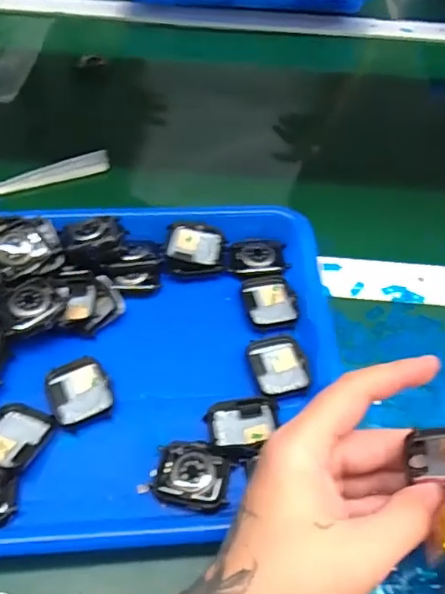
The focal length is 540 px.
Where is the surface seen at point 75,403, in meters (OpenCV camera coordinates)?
(-0.094, 0.069, 0.351)

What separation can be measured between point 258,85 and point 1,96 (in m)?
0.431

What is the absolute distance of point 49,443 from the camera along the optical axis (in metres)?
0.336

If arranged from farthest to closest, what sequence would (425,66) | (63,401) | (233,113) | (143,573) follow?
1. (233,113)
2. (425,66)
3. (63,401)
4. (143,573)

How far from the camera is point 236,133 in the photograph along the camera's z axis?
1.017 m

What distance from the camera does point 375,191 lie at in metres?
1.021

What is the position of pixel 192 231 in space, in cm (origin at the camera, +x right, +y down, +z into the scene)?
(-2.4, -5.2, 42.7)

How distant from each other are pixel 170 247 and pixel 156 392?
0.118 m

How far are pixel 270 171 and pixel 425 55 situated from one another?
33.4 cm

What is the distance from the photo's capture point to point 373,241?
41.66 inches

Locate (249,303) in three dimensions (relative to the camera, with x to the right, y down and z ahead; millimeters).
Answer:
(20, 5, 398)

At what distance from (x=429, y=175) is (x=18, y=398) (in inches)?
33.70

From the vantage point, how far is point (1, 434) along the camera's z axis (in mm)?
336

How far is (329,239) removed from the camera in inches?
42.43

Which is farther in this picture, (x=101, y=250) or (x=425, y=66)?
(x=425, y=66)

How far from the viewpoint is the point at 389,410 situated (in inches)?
14.21

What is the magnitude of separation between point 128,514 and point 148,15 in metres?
0.611

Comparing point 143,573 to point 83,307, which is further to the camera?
point 83,307

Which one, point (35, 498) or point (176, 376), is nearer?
point (35, 498)

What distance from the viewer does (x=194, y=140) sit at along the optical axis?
40.42 inches

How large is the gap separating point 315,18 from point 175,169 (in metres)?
0.435

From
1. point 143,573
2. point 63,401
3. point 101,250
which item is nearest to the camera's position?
point 143,573

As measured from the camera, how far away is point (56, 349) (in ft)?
1.211
